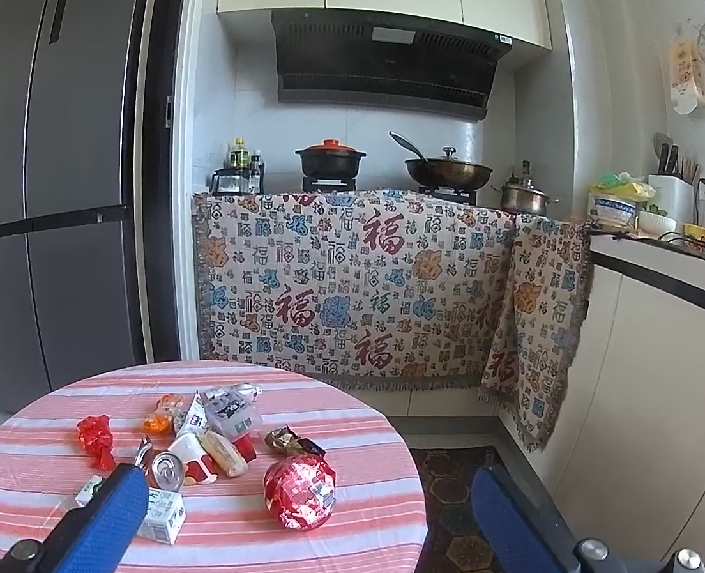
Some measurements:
1. Checking: how far is the can seen at 165,469 from my camera right now in cm? Roughly is fine. Number only.
37
2. If you measured straight from the point at 83,434 to the can seen at 165,469 with a ruler, what would you get in cm? Roughly is fine. Number only.
16
3. So how far away from us is the point at 83,434 in this picture in cm? Roughly is fine. Number only.
41
4. how far away is the point at 331,46 from the camera in this shot
[cm] Roughly is fine. Number only.
133
5. Quick sanity check: the point at 611,540 more than 100 cm out from the camera?
Nope.
6. How far is the point at 75,152 from the point at 611,540 in cm? Roughly is fine. Number only.
173
